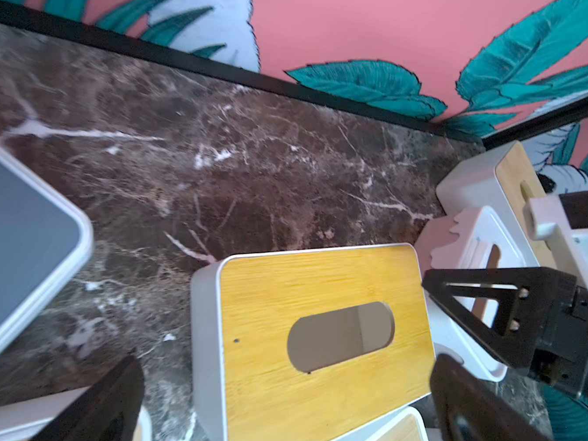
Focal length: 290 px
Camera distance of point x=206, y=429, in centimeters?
~22.3 centimeters.
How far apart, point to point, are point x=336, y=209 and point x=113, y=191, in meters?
~0.253 meters.
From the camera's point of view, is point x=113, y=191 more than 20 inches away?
No.
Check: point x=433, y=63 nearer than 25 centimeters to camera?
No.
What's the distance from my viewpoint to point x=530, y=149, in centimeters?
~63.0 centimeters.
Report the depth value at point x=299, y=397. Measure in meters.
~0.213 meters.
